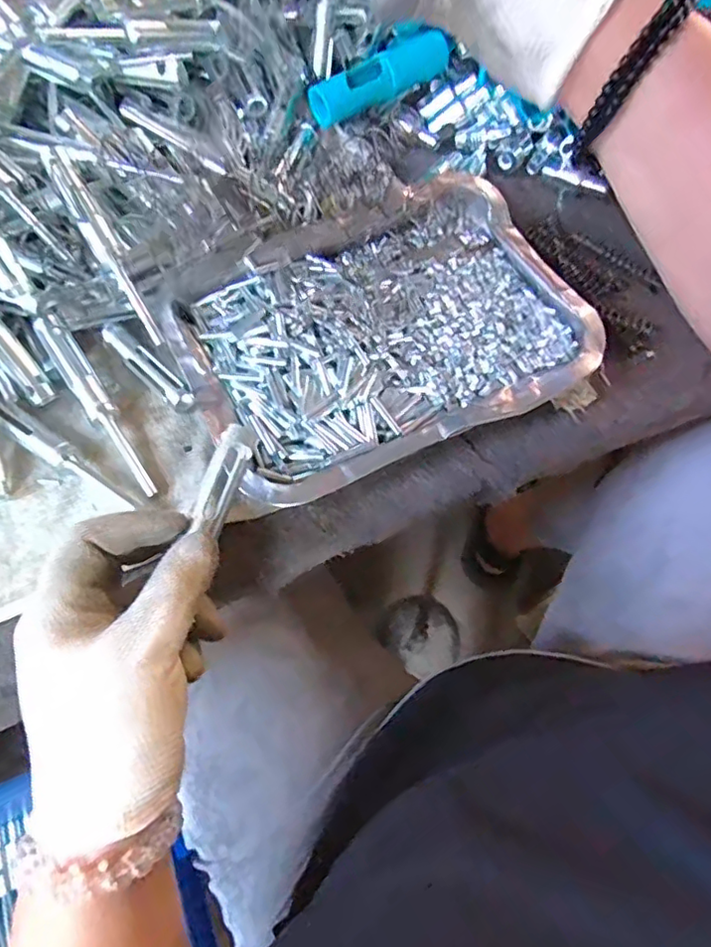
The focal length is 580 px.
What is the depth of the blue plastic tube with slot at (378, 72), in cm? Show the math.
Endpoints: (311, 115), (447, 39)
Real span ≈ 12.7 cm
Apparent span = √((447 - 311)² + (115 - 39)²) = 156 px
Distance from the camera = focal length · real span / apparent span = 580 · 12.7 / 156 = 47.2 cm
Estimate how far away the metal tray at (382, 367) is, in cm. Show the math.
Endpoints: (208, 426), (578, 294)
Real span ≈ 25.6 cm
Apparent span = √((578 - 208)² + (426 - 294)²) = 393 px
Distance from the camera = focal length · real span / apparent span = 580 · 25.6 / 393 = 37.8 cm
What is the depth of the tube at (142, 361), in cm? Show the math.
Endpoints: (103, 327), (193, 407)
Real span ≈ 7.8 cm
Apparent span = √((193 - 103)² + (407 - 327)²) = 120 px
Distance from the camera = focal length · real span / apparent span = 580 · 7.8 / 120 = 37.7 cm
